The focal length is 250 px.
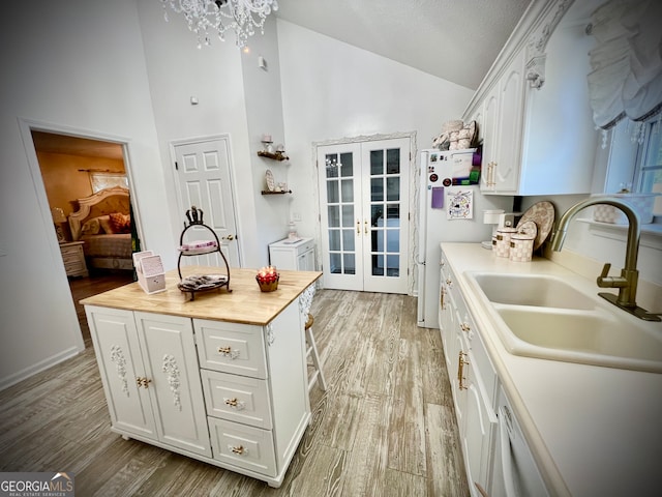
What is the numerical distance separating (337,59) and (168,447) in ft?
13.5

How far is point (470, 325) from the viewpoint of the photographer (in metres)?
1.12

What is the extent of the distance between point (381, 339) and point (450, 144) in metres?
1.96

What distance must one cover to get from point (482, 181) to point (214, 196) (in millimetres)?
2912

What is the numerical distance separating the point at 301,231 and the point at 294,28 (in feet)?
8.83

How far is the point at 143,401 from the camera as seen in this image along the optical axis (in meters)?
1.36

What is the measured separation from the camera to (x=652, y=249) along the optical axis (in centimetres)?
95

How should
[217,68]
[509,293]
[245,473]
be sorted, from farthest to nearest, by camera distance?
[217,68] > [509,293] > [245,473]

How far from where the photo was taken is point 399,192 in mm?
3328

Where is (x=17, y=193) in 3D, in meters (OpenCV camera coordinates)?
(-2.54, -0.45, 2.05)

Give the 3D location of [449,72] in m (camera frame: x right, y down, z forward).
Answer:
(1.28, -1.89, 2.74)

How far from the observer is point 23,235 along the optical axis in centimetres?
209

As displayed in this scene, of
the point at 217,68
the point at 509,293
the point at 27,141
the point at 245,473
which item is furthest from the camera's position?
the point at 217,68

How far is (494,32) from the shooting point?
1792 mm

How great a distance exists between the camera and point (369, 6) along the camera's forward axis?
225 centimetres

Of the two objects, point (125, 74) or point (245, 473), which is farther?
point (125, 74)

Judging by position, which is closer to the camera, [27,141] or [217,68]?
[27,141]

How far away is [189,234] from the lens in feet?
11.2

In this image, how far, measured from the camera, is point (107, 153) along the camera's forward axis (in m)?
5.10

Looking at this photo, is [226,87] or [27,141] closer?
[27,141]

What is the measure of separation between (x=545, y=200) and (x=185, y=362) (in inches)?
98.0

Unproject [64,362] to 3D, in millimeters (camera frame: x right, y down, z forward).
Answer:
(-2405, 1032, 2289)

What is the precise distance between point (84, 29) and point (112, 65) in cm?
31
